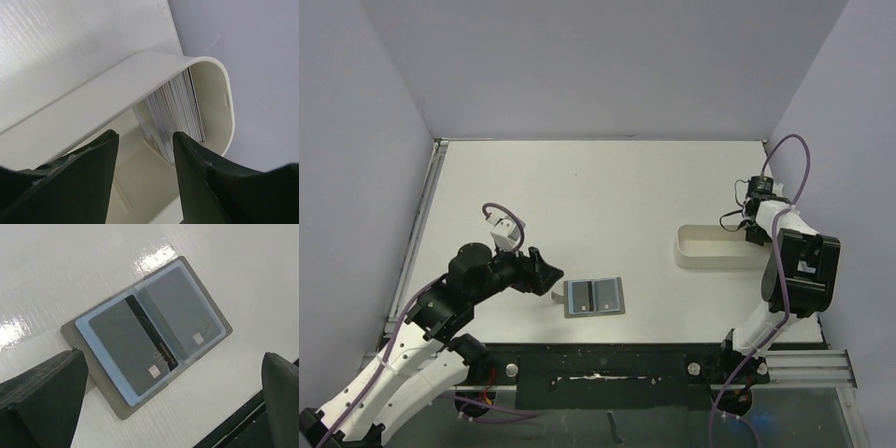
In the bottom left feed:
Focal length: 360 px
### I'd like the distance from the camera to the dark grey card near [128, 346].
About 33.7 cm

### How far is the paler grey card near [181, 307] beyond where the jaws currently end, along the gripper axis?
About 16.0 cm

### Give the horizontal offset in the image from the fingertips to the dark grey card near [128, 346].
Left: 5.0 cm

